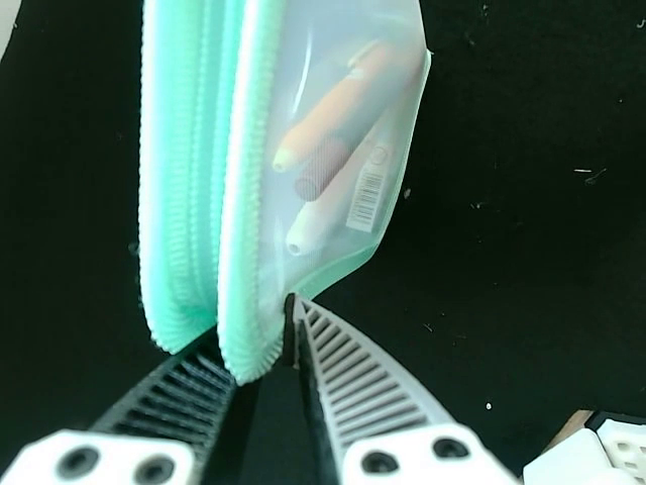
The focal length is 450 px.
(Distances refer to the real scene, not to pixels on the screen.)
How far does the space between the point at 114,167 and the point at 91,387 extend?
0.17 meters

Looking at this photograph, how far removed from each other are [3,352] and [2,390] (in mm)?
33

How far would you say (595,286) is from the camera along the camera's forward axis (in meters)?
0.24

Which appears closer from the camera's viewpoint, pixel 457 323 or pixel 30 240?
pixel 457 323

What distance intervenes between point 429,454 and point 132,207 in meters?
0.29

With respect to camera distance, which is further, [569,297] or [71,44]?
[71,44]

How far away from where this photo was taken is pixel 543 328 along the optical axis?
0.25m

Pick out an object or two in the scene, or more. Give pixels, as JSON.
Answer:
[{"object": "translucent mint plastic pouch", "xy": [333, 102]}]

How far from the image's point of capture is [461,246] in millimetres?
257

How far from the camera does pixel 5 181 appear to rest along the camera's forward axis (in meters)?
0.35

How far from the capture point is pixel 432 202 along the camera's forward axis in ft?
0.86

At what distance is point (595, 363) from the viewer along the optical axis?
240mm

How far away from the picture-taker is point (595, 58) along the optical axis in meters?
0.23

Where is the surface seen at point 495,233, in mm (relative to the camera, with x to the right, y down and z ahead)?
(94, -6, 252)

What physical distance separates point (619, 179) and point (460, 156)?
0.08 meters

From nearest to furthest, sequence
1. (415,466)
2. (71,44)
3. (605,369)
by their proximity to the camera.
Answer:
(415,466)
(605,369)
(71,44)

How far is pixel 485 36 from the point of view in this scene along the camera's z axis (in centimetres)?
24.4

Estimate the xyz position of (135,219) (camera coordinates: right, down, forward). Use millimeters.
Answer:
(-132, -17, 321)
